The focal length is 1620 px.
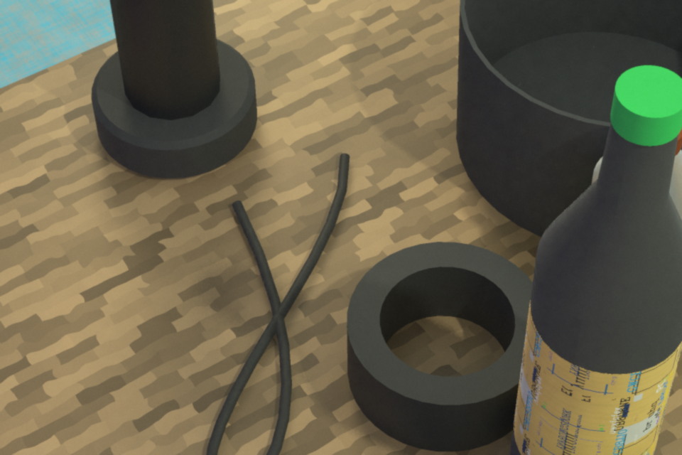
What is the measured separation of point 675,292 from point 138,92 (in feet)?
1.353

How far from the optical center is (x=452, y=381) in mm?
879

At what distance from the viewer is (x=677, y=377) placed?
0.936 m

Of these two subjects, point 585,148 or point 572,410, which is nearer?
point 572,410

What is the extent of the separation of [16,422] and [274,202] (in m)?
0.217

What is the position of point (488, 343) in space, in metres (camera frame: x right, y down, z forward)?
(0.087, 0.068, 0.953)

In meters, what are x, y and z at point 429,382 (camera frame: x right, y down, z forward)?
(0.048, 0.084, 0.879)

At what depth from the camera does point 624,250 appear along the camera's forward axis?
712 millimetres

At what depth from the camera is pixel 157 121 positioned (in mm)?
1021

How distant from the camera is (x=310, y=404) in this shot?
927 mm

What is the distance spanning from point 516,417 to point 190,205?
0.278 metres

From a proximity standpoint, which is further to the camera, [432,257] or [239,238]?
[239,238]

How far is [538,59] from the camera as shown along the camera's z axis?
1.096 metres

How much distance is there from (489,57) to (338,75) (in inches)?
4.04

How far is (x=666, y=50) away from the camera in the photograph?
43.33 inches

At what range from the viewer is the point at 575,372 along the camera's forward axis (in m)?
0.765

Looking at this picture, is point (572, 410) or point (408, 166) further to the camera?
point (408, 166)
